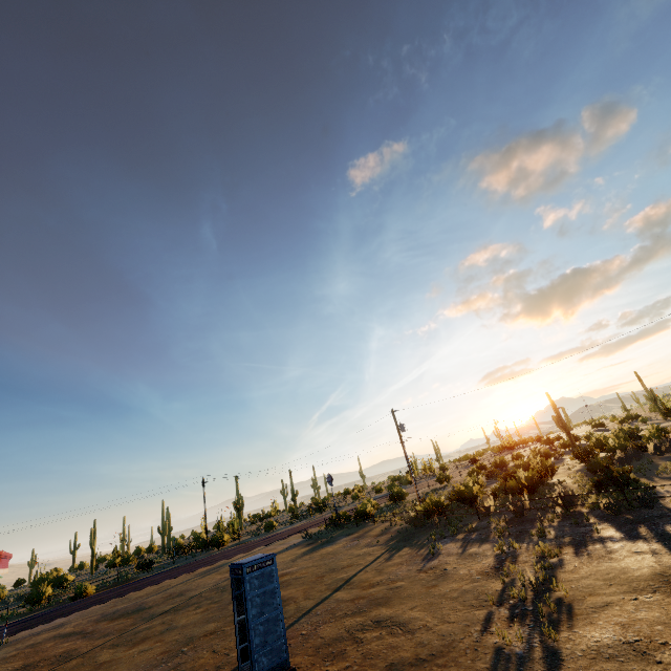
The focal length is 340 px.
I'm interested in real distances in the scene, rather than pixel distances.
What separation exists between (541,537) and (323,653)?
1020 centimetres

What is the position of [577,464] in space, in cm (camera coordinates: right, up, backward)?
(2359, -1264, -3275)

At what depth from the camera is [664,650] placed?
20.0 feet

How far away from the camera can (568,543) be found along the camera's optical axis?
12789 mm

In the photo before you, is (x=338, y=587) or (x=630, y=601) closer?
(x=630, y=601)

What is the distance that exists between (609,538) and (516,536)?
13.2 feet

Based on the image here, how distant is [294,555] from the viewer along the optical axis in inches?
946

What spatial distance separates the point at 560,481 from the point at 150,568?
130 feet

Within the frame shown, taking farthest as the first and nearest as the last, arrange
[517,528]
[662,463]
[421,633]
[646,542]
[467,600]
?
[662,463] > [517,528] > [646,542] > [467,600] > [421,633]

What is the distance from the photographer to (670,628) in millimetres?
6668

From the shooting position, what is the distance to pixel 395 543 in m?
19.8

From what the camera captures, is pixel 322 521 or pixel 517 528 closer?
pixel 517 528

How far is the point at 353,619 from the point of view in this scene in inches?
432

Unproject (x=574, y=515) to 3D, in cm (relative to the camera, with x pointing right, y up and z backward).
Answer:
(1155, -871, -1625)

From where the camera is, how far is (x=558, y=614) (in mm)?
8125

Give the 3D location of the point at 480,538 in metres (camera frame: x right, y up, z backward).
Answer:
(7.12, -9.95, -16.45)

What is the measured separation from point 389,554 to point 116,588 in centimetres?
2705

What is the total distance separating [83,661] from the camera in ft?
45.6

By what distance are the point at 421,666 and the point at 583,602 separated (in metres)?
4.45

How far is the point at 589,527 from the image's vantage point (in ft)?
45.6

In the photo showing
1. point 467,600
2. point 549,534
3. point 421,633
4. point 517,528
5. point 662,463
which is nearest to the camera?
point 421,633

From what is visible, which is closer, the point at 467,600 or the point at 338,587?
the point at 467,600

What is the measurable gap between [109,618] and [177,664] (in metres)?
13.1
